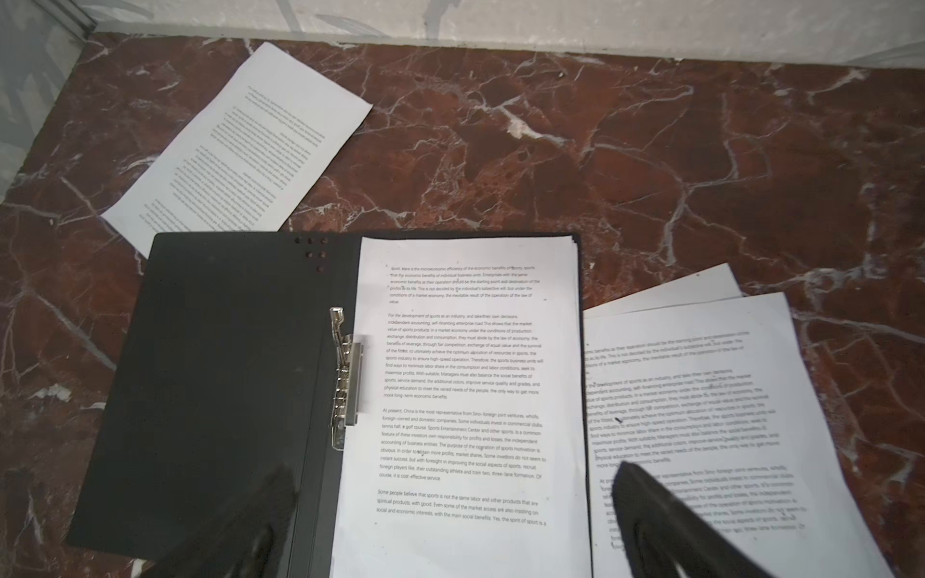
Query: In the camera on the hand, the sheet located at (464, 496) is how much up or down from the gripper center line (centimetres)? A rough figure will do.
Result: I'd say 19 cm down.
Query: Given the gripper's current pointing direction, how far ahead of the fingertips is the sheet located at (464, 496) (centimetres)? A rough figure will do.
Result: About 11 cm, forward only.
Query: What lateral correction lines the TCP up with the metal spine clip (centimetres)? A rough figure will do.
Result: About 10 cm left.
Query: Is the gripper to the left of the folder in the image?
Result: no
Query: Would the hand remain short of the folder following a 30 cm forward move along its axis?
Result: no
